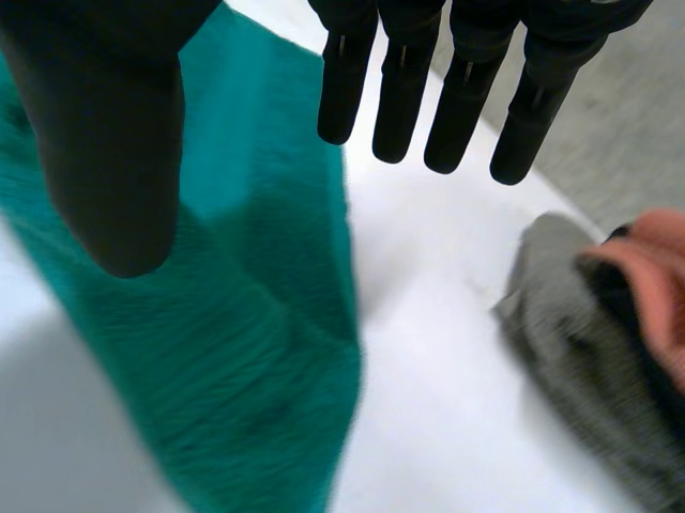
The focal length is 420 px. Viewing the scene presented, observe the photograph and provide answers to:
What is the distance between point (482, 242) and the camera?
0.358 metres

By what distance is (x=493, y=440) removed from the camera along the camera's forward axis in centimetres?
22.9

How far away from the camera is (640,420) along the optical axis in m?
0.239

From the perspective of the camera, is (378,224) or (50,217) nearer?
(50,217)

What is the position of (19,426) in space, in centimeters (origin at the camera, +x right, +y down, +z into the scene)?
(-9.7, 5.3, 12.7)

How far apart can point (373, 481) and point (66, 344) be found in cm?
13.0

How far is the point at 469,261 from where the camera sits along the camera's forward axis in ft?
1.066

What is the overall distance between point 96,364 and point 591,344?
249 mm

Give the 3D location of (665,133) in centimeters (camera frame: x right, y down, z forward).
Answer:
(41.5, -15.3, 53.0)

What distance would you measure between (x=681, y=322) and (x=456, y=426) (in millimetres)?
115

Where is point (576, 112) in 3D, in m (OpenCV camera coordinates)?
(0.321, -0.190, 0.565)

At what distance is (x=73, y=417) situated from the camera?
0.440 feet

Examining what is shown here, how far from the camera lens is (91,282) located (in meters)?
0.157

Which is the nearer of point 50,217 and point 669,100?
point 50,217

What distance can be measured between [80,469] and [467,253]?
27.8 centimetres

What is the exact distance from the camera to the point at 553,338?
24.9 cm

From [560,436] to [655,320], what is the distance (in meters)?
0.108

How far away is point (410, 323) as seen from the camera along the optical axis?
244 mm

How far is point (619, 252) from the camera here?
259 mm

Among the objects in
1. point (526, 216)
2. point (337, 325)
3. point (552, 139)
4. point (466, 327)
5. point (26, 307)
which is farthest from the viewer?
point (552, 139)

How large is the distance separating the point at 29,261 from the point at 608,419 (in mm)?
302

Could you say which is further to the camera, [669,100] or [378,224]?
[669,100]

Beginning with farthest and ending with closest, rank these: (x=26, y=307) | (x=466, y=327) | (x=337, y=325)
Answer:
(x=466, y=327) → (x=337, y=325) → (x=26, y=307)
